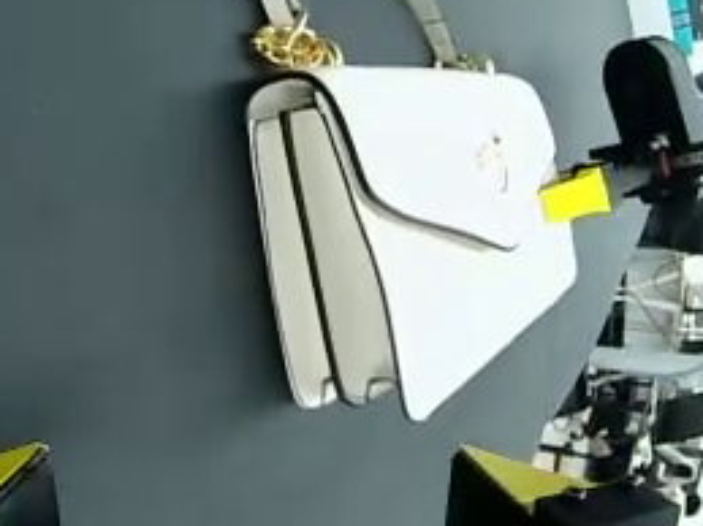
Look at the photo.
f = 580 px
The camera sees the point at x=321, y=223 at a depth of 22 cm.
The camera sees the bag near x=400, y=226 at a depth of 22 cm.
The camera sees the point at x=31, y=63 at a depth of 15 cm.
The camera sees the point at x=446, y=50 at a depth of 36 cm.
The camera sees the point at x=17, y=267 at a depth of 15 cm.
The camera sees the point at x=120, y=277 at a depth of 18 cm.
